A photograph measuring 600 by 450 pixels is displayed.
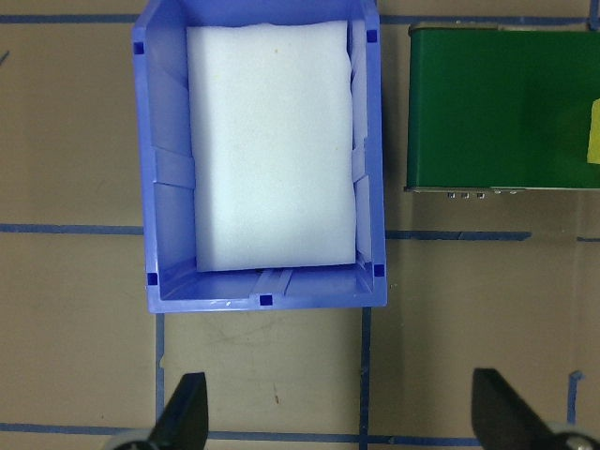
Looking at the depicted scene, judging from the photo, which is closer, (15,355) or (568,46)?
(568,46)

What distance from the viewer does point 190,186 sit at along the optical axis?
0.45 m

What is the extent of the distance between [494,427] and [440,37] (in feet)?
1.26

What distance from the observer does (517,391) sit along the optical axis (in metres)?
0.49

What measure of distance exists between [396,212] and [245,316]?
210 mm

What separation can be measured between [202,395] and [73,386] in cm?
46.5

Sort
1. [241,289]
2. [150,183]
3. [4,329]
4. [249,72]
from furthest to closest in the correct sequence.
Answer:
[4,329]
[249,72]
[241,289]
[150,183]

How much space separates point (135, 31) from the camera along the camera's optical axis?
1.166ft

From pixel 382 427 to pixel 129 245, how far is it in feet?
1.18

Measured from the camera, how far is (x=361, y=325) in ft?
1.63

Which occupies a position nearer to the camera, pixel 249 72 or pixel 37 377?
pixel 249 72

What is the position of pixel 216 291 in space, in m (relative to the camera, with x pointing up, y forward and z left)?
(-0.059, 0.391, 0.079)

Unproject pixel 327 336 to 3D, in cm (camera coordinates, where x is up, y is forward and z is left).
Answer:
(-12.7, 49.8, -2.7)

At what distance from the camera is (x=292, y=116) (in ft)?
1.50

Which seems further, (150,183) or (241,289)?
(241,289)

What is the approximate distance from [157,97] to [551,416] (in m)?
0.54

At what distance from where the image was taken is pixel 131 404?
50.8cm

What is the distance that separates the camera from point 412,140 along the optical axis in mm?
425

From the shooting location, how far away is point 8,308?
0.51 metres

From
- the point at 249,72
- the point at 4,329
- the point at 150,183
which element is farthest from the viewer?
the point at 4,329

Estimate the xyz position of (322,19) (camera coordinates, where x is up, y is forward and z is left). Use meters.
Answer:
(0.217, 0.456, -0.020)

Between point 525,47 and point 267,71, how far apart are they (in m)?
0.25

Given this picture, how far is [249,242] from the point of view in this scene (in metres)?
0.46
